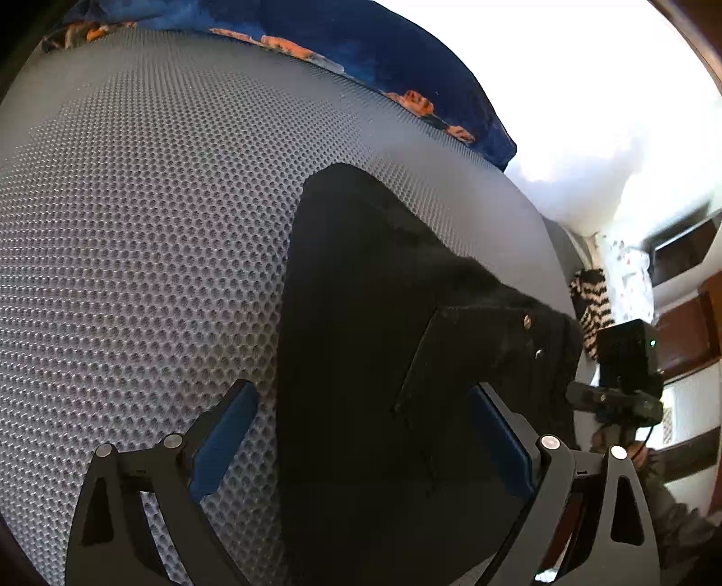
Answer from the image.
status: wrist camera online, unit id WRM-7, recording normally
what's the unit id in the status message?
the unit id is WRM-7.
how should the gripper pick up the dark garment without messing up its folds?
pinch through all the folded layers and lift it slowly so it doesn't come undone.
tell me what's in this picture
a gripper with blue pads is reaching over a folded black garment on a grey textured surface, with dark blue patterned fabric at the top and another gripper-like device off to the right.
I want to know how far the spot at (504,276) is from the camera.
0.295 metres
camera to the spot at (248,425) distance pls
0.099 metres
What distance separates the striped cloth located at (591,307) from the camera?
0.603 metres
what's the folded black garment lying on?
it's lying on the grey surface with the dimpled, mesh-like texture.
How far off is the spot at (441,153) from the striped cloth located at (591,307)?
0.666 metres
